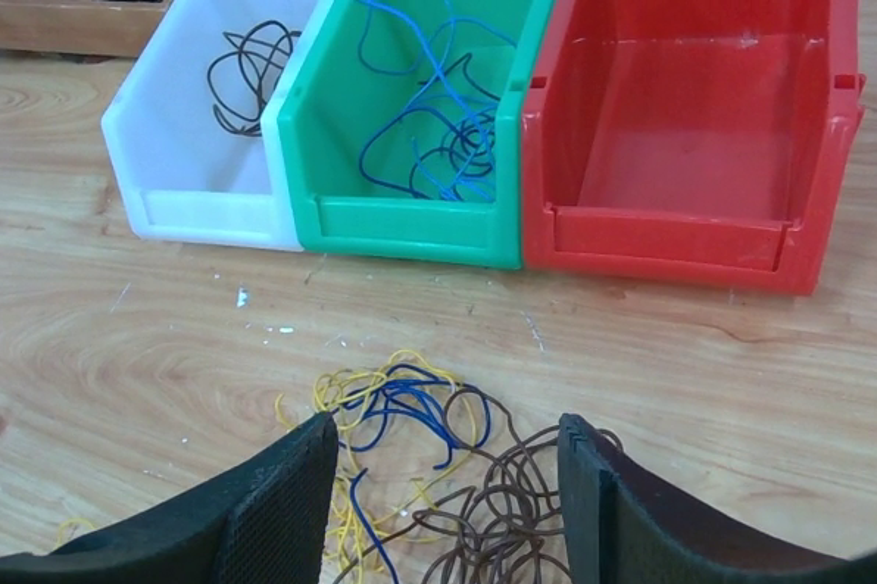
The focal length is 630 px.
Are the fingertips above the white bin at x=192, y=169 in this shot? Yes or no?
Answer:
no
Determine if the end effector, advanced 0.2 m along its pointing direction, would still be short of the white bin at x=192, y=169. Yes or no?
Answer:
yes
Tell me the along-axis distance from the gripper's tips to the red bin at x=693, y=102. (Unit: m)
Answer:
0.233
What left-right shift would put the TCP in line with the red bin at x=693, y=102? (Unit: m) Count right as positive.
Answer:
0.121
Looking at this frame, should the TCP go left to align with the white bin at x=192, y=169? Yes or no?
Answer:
yes
